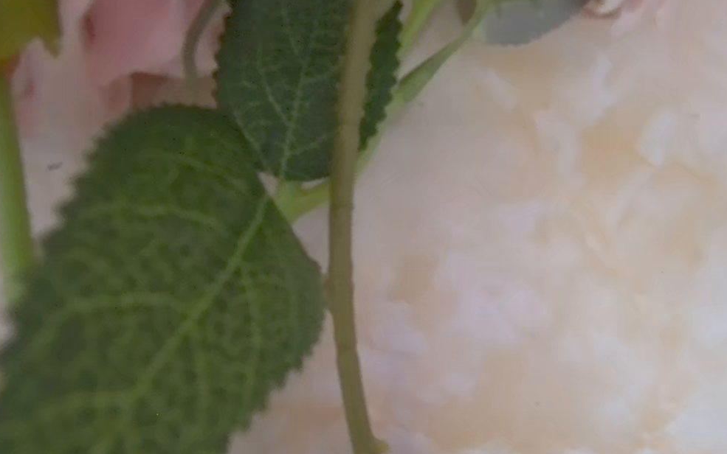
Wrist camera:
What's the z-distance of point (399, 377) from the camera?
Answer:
9.9 cm
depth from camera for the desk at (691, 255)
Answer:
10.6 cm
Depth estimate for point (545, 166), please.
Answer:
10.4 cm
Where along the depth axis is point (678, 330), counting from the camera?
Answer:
10.5 cm
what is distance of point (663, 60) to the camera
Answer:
10.8 cm
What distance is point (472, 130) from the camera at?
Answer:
10.3 cm
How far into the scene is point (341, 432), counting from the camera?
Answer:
9.7 cm
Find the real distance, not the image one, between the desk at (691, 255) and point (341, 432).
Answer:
8.4 cm
